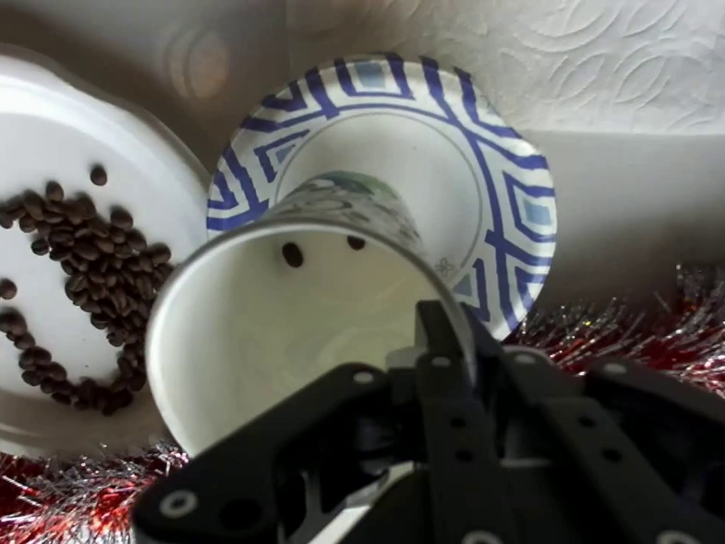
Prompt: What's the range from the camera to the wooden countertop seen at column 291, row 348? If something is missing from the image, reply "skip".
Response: skip

